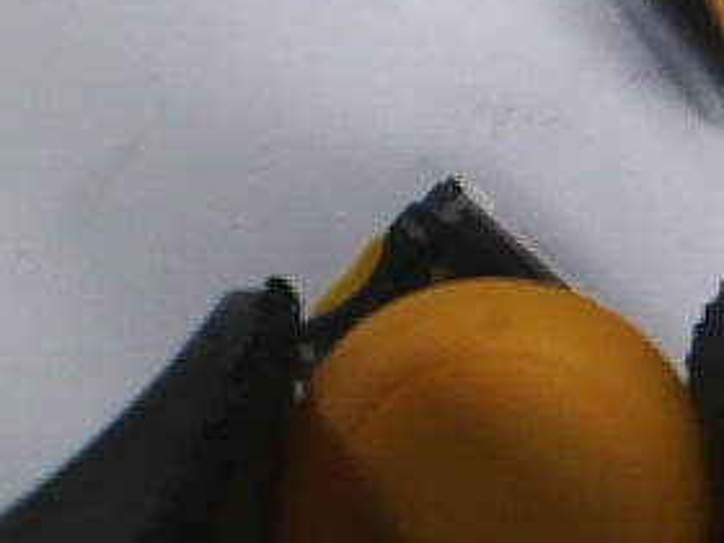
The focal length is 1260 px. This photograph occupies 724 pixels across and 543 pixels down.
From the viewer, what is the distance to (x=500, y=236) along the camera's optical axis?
178 mm

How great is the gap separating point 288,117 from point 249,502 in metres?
0.11

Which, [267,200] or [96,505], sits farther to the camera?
[267,200]

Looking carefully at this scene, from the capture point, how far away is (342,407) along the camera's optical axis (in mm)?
115

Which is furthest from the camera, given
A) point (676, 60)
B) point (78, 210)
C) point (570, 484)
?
point (78, 210)

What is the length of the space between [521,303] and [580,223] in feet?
0.33

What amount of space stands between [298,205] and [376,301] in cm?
4.0

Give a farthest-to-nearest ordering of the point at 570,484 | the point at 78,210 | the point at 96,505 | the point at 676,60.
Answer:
the point at 78,210, the point at 676,60, the point at 570,484, the point at 96,505

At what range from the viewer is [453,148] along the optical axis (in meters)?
0.21

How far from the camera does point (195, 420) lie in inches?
3.91

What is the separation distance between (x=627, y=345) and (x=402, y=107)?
3.99 inches

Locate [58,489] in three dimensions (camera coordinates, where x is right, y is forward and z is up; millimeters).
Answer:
(-20, 90, -14)

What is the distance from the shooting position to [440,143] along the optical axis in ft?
0.68

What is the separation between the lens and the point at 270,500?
0.382 ft

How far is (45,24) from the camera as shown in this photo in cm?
20.8

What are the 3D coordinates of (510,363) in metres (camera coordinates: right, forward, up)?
(0.013, 0.111, -0.008)

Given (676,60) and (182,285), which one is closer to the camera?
(676,60)

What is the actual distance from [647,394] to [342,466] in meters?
0.03

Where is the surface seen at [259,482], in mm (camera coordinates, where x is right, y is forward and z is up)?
(-8, 111, -17)

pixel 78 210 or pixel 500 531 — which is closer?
pixel 500 531

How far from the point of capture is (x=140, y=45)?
208 mm

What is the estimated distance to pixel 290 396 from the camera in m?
0.13

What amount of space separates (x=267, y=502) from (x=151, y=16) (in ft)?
0.37
